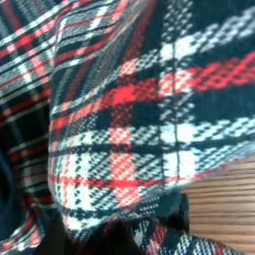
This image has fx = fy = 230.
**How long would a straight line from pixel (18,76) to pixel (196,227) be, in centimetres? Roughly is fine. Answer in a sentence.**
That's roughly 18 cm.

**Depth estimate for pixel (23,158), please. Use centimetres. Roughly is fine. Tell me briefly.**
About 17 cm.

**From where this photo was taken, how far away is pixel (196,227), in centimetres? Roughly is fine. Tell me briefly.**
Maybe 19 cm.

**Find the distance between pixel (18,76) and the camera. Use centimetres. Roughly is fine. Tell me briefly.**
Estimated at 15 cm.

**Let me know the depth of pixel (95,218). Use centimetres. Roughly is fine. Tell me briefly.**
Maybe 7 cm.

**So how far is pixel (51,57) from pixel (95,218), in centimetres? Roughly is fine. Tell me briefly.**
Looks like 12 cm.

